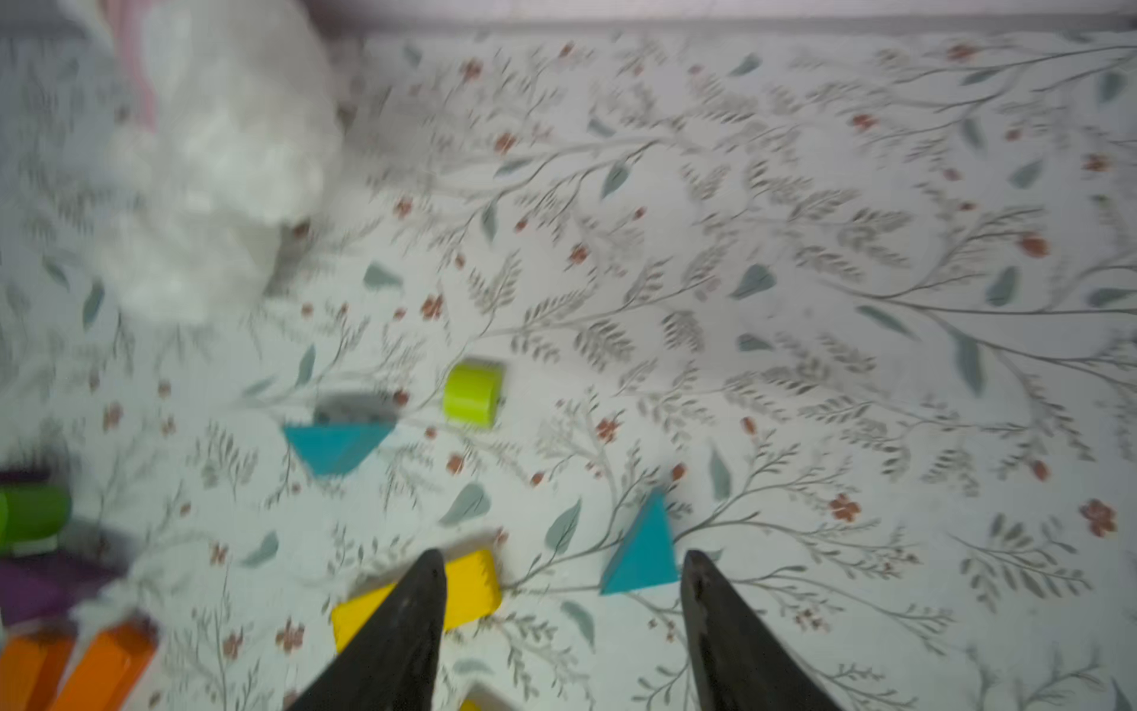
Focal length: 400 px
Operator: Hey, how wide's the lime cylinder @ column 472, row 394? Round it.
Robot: 0.03 metres.
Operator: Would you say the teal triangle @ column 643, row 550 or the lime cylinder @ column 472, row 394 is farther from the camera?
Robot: The lime cylinder.
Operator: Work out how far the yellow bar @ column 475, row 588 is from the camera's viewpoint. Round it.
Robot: 0.22 metres.
